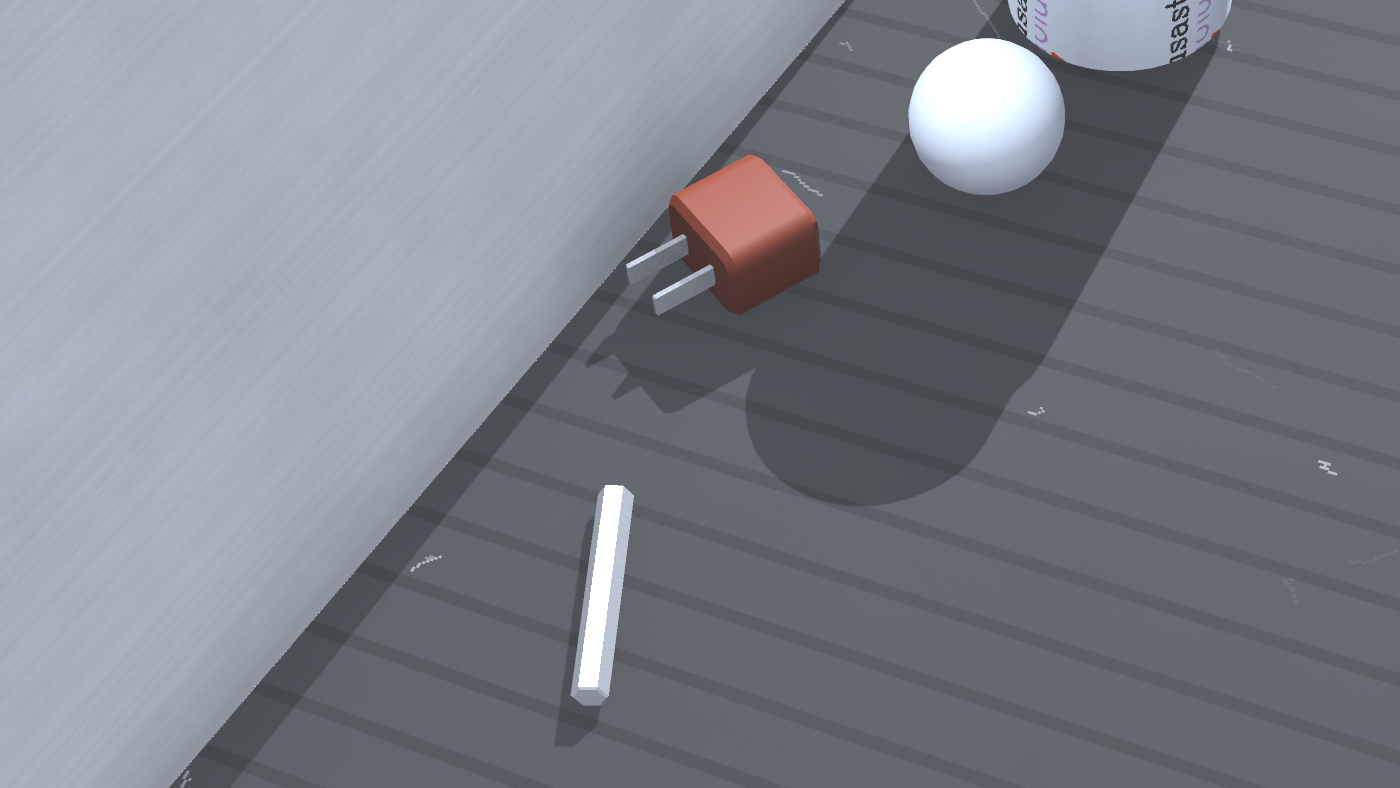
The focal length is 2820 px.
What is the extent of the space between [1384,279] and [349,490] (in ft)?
0.855

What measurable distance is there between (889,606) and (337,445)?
132mm

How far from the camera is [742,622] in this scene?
655 mm

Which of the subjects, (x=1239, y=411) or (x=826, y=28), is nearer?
(x=1239, y=411)

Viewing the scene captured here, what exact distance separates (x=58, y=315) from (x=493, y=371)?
172 mm

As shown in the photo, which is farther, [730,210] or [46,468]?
[730,210]

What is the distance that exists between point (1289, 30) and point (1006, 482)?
0.556 ft

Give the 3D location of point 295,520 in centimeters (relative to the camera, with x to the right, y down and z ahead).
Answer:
(-9.2, 2.9, 64.1)

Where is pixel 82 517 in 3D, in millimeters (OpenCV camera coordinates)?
(-125, 25, 570)

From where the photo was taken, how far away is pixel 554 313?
0.708 metres

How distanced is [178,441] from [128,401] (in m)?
0.023

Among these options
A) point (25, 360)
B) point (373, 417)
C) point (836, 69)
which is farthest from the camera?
point (836, 69)

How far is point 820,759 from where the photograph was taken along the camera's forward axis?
2.067ft

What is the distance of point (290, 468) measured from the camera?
63.0cm

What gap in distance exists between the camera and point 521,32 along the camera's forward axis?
64.1 cm

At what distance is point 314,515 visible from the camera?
0.647 metres

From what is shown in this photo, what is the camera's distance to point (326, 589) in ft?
2.183

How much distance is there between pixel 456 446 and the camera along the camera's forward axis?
69.2cm

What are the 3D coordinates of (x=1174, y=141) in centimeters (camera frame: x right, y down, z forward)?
(12.4, -6.6, 73.7)

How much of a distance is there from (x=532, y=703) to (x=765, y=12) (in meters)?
0.204

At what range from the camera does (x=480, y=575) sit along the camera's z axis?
0.670 metres

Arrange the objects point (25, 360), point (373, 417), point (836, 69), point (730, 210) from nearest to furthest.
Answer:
point (25, 360) → point (373, 417) → point (730, 210) → point (836, 69)
